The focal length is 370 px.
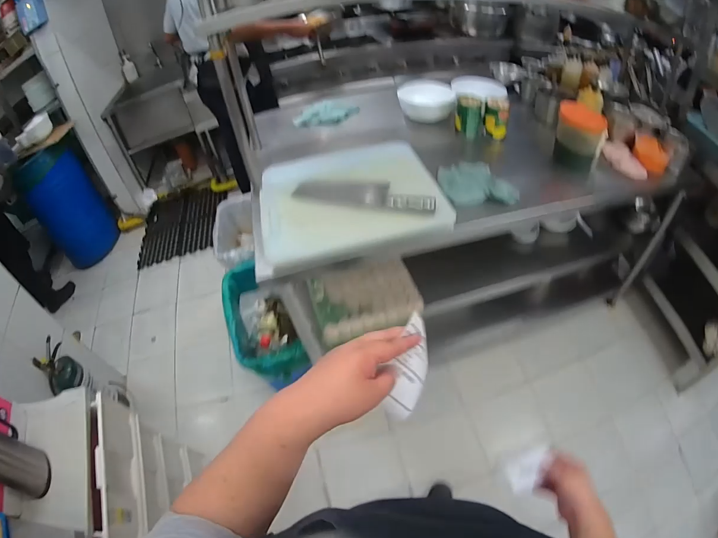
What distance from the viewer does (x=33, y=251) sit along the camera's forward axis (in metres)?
1.554

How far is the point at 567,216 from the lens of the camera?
3.717 feet

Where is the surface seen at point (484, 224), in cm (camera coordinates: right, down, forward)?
(27.0, -9.8, 75.2)

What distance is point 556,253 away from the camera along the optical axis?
1225 mm

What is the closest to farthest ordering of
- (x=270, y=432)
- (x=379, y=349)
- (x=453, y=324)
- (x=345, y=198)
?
(x=270, y=432), (x=379, y=349), (x=345, y=198), (x=453, y=324)

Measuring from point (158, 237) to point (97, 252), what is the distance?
1.536 ft

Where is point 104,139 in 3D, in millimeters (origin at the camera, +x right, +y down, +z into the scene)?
(-1502, -786, 1675)

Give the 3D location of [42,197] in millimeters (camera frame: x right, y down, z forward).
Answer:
(-1830, -442, 1481)

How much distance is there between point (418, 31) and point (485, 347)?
5.646ft

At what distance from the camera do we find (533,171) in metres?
1.036

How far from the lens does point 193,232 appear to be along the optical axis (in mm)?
2025

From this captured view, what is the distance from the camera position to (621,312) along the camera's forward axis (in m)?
1.368

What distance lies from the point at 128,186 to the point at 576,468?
2438mm

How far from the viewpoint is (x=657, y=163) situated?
2.724ft

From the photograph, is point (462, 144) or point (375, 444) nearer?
point (462, 144)

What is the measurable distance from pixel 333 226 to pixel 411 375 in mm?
405

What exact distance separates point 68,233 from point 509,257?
2.416 meters

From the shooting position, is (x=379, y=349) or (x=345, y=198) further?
(x=345, y=198)

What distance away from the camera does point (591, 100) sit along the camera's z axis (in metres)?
0.807

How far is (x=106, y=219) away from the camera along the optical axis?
189.9 cm

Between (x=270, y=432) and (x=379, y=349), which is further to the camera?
(x=379, y=349)

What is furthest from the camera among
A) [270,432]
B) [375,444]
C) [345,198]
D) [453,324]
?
[453,324]

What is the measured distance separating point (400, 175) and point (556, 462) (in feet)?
2.177
